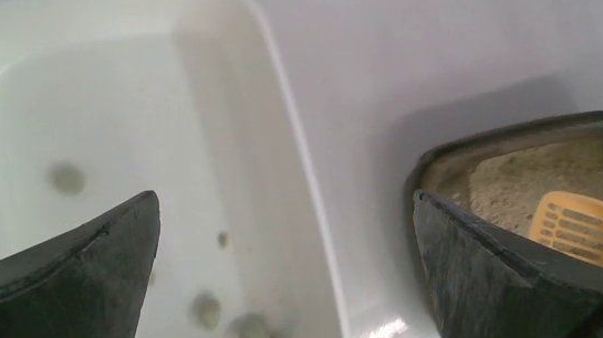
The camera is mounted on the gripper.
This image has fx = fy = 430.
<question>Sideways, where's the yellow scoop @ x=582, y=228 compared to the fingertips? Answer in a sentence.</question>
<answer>The horizontal offset in the image from the tool tip to the yellow scoop @ x=582, y=228 is 10.8 inches right.</answer>
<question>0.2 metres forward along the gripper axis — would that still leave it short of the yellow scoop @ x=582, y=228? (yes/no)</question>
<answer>No.</answer>
